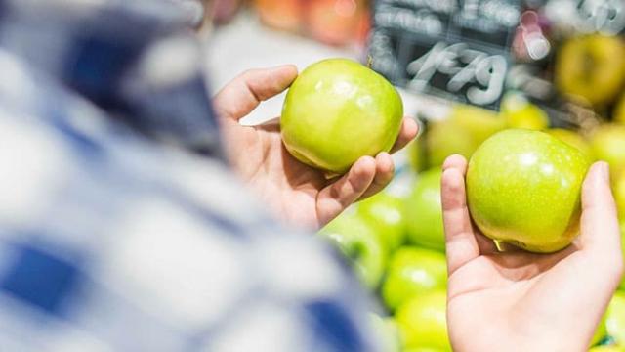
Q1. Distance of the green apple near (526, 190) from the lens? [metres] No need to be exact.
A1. Approximately 0.75 metres.

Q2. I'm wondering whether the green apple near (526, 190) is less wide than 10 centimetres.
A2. Yes.

